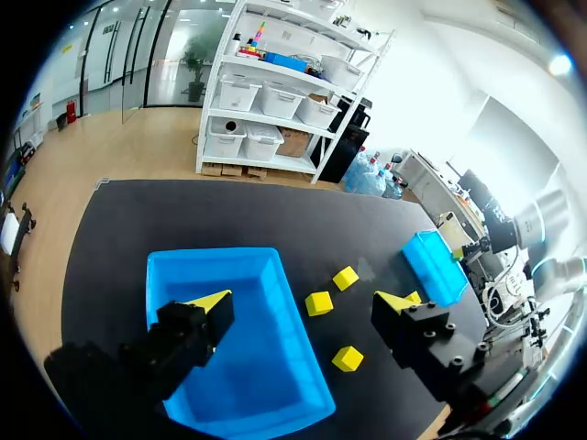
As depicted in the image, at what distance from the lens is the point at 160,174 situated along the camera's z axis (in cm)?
122.5

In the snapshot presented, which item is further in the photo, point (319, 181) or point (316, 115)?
point (319, 181)

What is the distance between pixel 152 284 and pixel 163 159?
1.712 meters

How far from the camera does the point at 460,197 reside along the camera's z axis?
6.279ft

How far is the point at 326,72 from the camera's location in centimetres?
117.6

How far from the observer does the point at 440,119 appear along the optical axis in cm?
219.4

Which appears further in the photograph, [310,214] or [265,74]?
[265,74]

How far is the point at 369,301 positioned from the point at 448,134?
3.680 m

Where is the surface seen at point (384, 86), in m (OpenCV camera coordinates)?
(0.997, -1.662, 1.741)

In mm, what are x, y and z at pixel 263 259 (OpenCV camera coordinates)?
(-52, 48, 254)

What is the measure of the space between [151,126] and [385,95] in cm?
289.0

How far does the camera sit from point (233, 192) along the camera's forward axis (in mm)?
393

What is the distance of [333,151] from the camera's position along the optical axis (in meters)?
1.748

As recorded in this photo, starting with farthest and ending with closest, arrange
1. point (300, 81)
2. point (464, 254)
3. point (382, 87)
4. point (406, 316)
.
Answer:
1. point (382, 87)
2. point (300, 81)
3. point (464, 254)
4. point (406, 316)

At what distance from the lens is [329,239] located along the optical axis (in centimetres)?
41.4

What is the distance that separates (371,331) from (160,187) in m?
0.502

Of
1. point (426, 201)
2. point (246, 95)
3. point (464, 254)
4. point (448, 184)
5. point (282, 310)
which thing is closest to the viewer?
point (282, 310)

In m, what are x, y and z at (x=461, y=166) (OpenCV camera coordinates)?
(2.883, -1.042, 2.487)

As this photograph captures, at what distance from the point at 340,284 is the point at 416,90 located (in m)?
2.845

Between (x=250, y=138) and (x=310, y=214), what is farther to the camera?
(x=250, y=138)

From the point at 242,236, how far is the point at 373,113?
2.399 meters

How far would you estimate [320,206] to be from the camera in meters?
0.480

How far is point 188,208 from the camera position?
320mm
